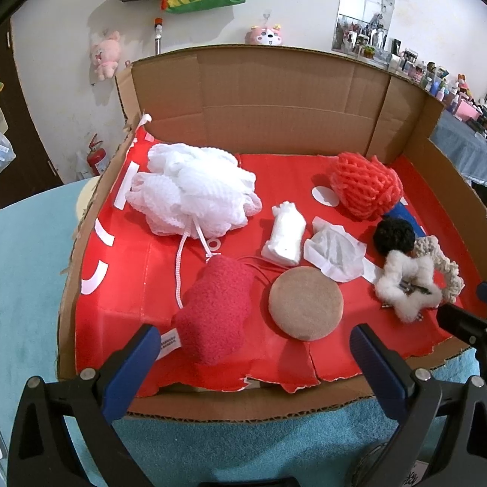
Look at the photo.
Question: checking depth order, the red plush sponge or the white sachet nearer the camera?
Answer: Closer: the red plush sponge

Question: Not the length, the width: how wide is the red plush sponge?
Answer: Close to 4.3 cm.

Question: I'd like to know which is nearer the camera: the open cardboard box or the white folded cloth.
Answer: The closer one is the white folded cloth.

